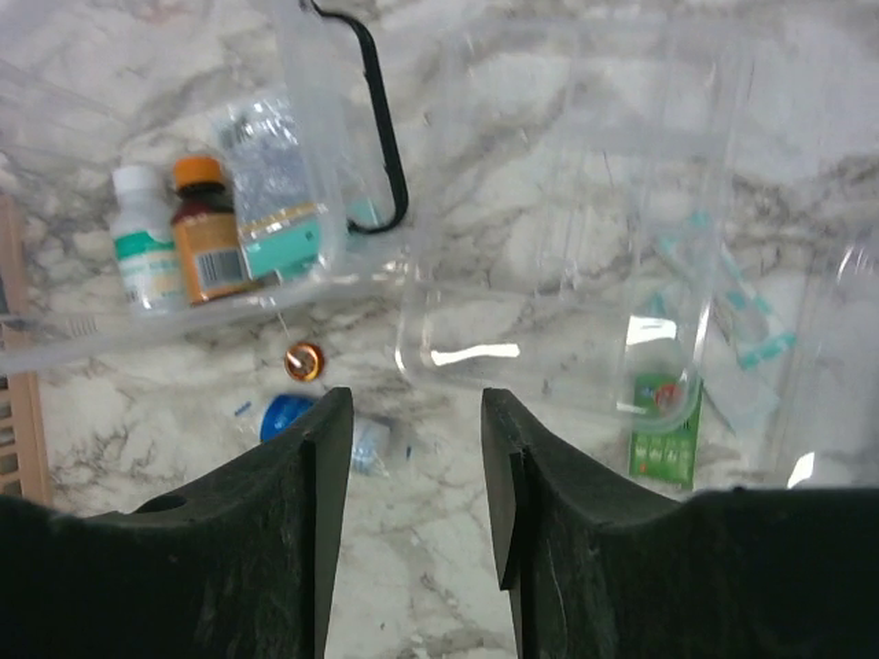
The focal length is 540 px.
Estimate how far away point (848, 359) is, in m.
0.280
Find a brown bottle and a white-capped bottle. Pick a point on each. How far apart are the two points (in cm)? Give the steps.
Brown bottle: pixel (202, 223), depth ~ 32.1 cm
White-capped bottle: pixel (142, 234), depth ~ 33.2 cm
Offset in the image plane ~ 4.3 cm
Depth offset = 33.2 - 32.1 = 1.1 cm
Distance = sqrt(offset in the image plane**2 + depth offset**2) = sqrt(4.3**2 + 1.1**2) = 4.4 cm
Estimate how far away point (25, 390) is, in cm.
41.0
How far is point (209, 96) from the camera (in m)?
0.362
